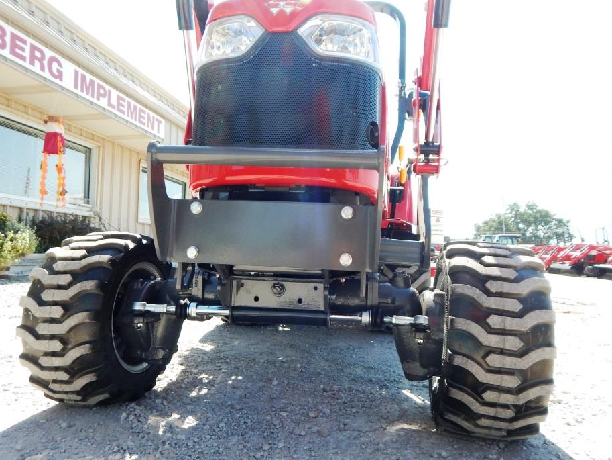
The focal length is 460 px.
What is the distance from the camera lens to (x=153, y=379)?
2810 millimetres

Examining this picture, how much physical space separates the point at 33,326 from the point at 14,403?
0.61m

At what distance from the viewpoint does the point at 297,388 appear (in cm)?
304

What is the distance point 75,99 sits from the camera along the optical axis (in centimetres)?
843

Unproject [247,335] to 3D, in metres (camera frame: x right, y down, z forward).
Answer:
(-0.59, 1.06, 4.61)

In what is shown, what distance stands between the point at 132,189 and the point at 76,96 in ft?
12.1

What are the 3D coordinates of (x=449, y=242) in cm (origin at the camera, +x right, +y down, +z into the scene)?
(80, 7, 254)

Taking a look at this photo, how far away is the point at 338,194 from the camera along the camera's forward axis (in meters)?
2.40

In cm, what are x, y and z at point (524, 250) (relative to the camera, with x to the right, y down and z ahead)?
(111, 10, 233)

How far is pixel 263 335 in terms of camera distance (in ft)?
15.2

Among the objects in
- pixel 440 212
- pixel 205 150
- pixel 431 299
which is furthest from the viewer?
pixel 440 212

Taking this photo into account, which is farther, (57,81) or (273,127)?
(57,81)

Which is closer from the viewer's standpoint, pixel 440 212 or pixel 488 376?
pixel 488 376

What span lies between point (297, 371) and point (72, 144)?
8.83 metres

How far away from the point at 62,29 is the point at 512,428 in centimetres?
1015

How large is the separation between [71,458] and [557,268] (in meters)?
21.8

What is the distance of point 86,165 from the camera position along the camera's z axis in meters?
10.5

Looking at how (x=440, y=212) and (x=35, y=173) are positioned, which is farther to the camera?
(x=35, y=173)

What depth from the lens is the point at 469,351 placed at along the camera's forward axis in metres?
2.11

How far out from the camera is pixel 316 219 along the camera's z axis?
7.09ft

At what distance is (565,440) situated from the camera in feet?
7.98

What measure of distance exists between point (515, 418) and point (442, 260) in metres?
0.83

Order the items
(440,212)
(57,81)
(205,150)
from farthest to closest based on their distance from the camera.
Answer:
1. (57,81)
2. (440,212)
3. (205,150)
